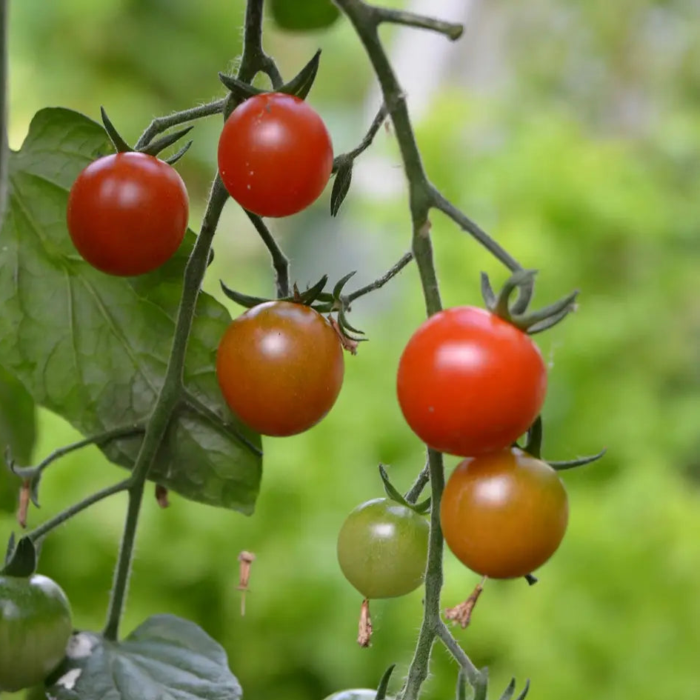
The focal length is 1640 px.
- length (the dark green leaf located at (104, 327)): 9 cm
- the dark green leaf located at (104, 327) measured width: 5 cm
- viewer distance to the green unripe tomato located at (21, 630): 34 cm
